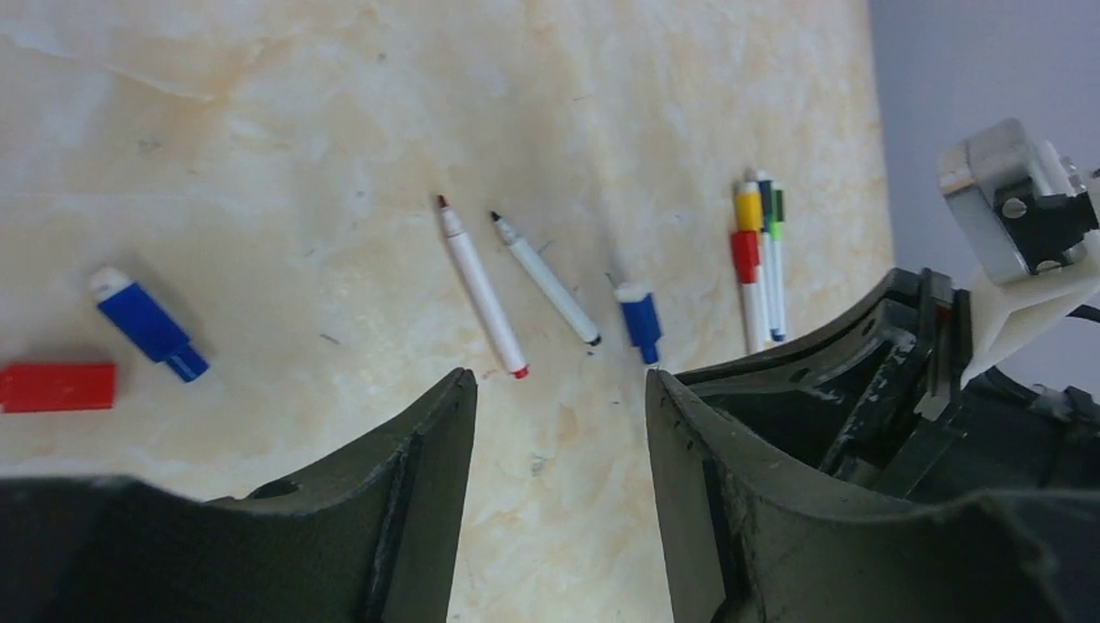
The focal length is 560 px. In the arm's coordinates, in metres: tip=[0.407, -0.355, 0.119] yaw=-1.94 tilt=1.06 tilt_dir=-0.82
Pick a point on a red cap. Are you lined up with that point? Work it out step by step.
Red cap: at (39, 386)
Spot straight below the gripper: (408, 365)
Gap right in the image ~ -0.111 m
Gap up in the image ~ -0.001 m
Image right, in the arm's axes = (cos(yaw), sin(yaw)) = (cos(-1.94), sin(-1.94)) = (-0.361, -0.933)
Image up, in the arm's axes = (-sin(yaw), cos(yaw)) = (0.933, -0.361)
Move = gap right * image right + gap up * image up = -0.111 * (-0.361, -0.933) + (-0.001) * (0.933, -0.361) = (0.039, 0.104) m
New position = tip + move = (0.407, -0.355) + (0.039, 0.104) = (0.446, -0.251) m
Distance to move = sqrt(0.039**2 + 0.104**2) = 0.111 m
Lined up (within 0.02 m)? 0.111 >= 0.02, so no
